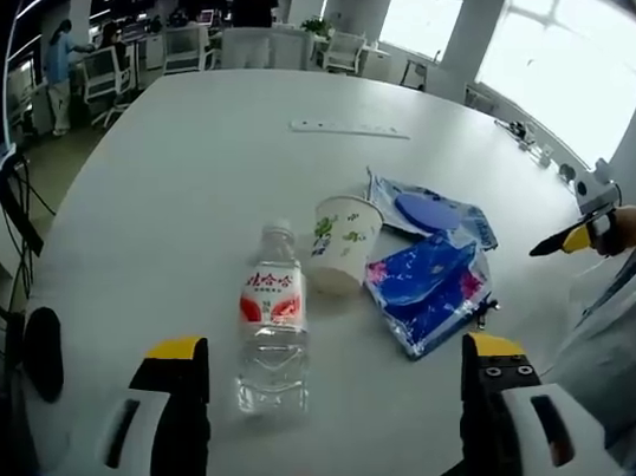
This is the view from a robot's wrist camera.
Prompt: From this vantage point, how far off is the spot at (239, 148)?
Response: It's roughly 39.4 centimeters from the lens.

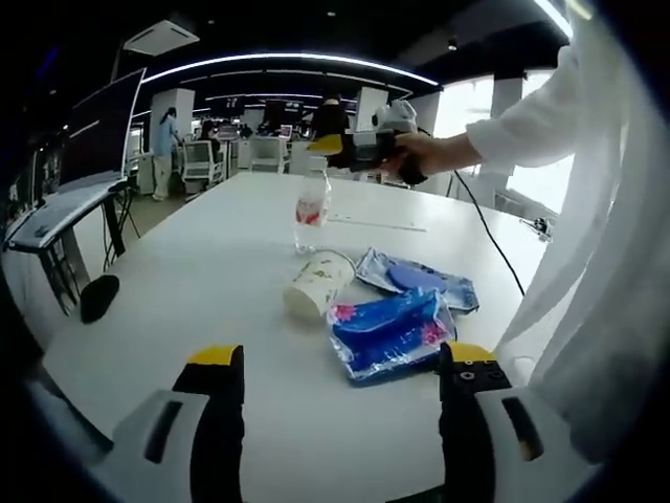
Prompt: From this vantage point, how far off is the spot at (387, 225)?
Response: It's roughly 62.1 centimeters from the lens.

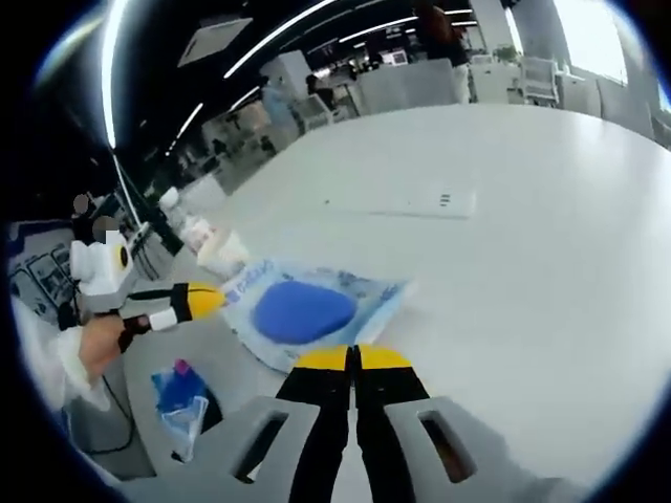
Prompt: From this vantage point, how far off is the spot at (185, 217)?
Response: It's roughly 25.3 centimeters from the lens.

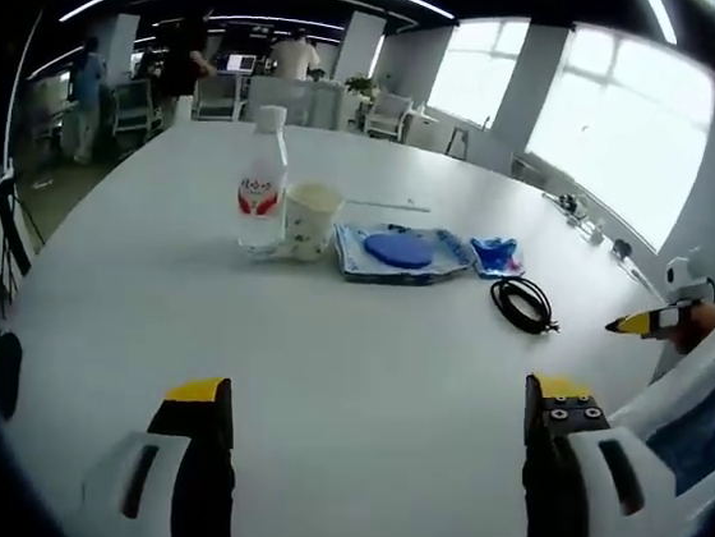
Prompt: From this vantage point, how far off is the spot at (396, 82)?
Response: It's roughly 460.3 centimeters from the lens.

